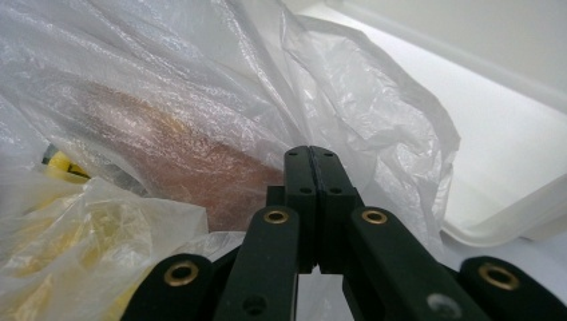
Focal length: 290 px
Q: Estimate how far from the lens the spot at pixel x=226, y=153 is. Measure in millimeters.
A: 169
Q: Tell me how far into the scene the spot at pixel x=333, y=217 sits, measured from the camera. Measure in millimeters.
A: 81
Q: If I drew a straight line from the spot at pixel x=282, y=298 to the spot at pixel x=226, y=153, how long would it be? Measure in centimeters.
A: 12.6
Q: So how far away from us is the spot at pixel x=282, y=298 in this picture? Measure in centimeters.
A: 5.0
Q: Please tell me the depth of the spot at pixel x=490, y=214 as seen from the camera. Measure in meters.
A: 0.176
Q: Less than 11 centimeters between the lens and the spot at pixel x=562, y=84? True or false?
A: false
